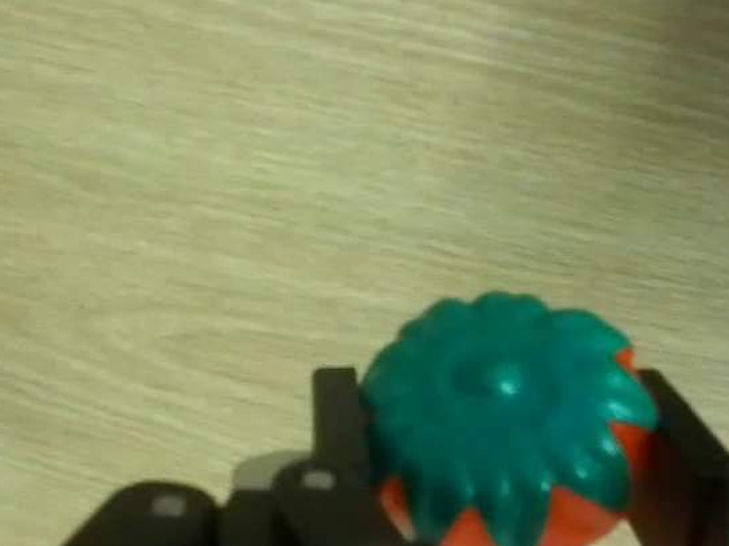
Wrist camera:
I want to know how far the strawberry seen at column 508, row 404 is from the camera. ~0.143 metres
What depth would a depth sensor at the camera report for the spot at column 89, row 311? ~0.314 metres
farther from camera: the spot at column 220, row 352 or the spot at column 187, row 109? The spot at column 220, row 352
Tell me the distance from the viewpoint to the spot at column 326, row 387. ~0.157 metres
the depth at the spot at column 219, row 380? ~0.323 metres
